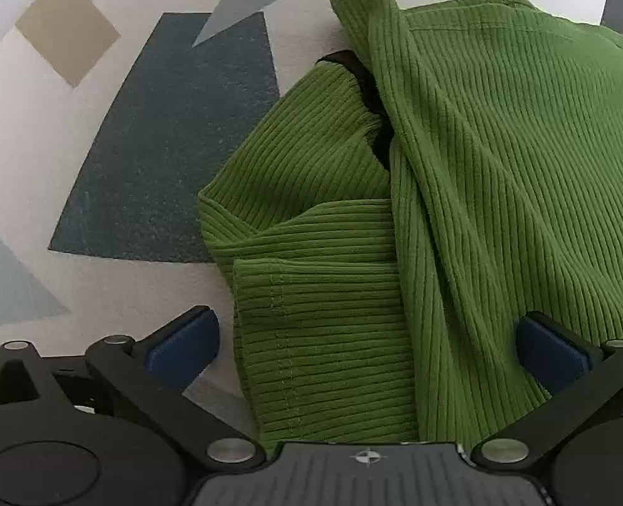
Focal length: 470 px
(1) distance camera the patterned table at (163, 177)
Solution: Approximately 18.0cm.
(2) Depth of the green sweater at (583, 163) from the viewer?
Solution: Approximately 15.5cm.
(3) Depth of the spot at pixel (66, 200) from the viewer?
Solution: Approximately 17.6cm.
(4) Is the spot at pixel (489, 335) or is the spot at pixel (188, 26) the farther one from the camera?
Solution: The spot at pixel (188, 26).
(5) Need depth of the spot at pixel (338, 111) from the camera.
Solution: Approximately 16.1cm.
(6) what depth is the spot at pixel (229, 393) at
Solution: Approximately 14.7cm.
